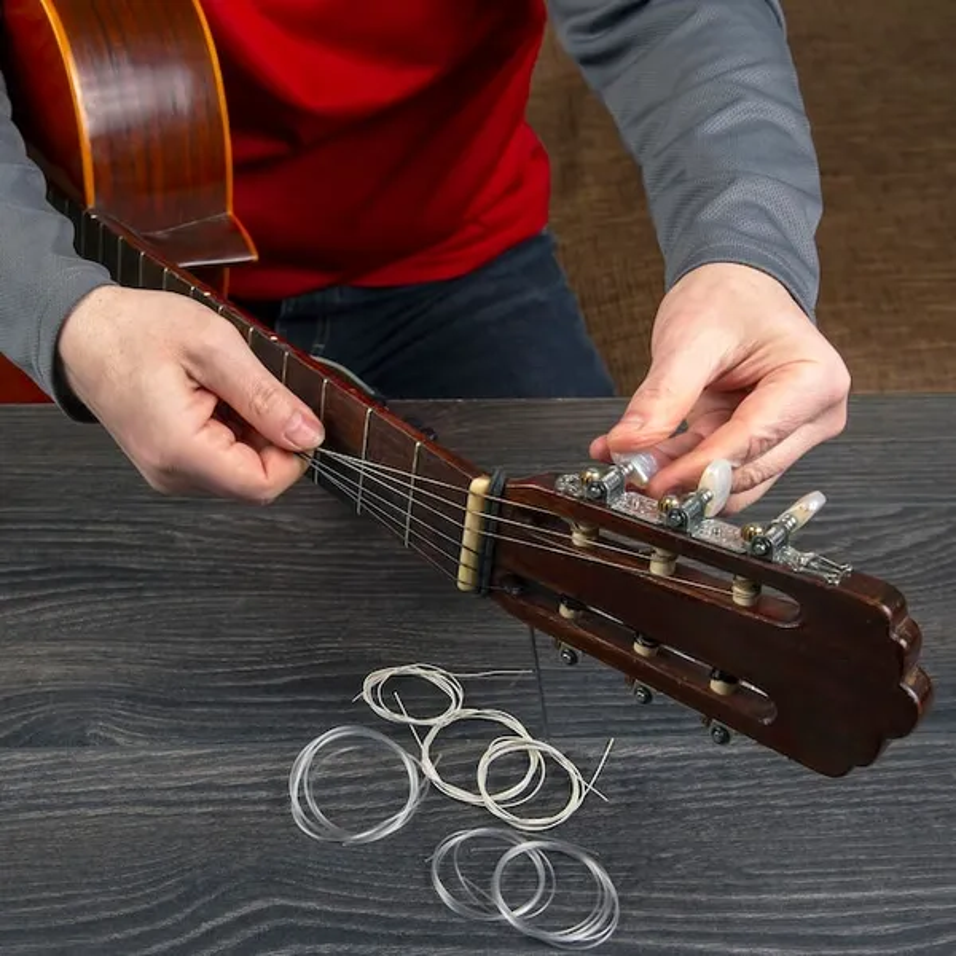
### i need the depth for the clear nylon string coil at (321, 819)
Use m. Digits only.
0.93

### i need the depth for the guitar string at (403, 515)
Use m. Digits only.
0.92

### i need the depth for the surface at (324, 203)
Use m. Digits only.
1.25

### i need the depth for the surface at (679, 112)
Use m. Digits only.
1.03

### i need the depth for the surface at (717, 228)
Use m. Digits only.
0.96

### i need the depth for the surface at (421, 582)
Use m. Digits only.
1.06

